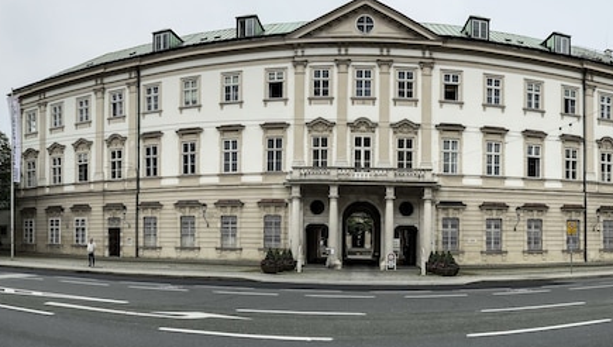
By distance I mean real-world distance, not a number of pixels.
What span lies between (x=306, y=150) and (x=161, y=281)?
1163cm

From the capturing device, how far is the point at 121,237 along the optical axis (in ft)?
103

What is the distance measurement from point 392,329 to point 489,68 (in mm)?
23696

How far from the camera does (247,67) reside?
28.8 meters

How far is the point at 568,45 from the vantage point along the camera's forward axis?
31.1 metres

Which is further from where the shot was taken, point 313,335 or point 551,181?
point 551,181

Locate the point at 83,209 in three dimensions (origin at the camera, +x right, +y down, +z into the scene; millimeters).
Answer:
(-16671, 2828, 33669)

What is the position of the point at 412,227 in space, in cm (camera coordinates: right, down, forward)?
(683, 349, 2601)

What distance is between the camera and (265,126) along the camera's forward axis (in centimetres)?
2767

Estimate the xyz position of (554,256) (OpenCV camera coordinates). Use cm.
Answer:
(1687, 558, 2627)

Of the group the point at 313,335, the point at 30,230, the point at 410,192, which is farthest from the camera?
the point at 30,230

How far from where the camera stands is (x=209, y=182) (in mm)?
28941

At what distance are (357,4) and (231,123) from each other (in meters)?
11.2

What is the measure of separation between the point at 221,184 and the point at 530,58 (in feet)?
74.2

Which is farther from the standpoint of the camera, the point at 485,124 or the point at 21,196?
the point at 21,196

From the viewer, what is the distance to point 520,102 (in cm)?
2726

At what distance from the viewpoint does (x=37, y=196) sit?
37231mm

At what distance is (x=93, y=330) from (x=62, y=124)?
32.2 metres

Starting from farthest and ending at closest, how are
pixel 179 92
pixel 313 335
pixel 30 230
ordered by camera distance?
pixel 30 230 > pixel 179 92 > pixel 313 335

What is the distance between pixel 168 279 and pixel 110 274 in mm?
4761

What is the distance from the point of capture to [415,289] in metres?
16.6

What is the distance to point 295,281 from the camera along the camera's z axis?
19.0 m
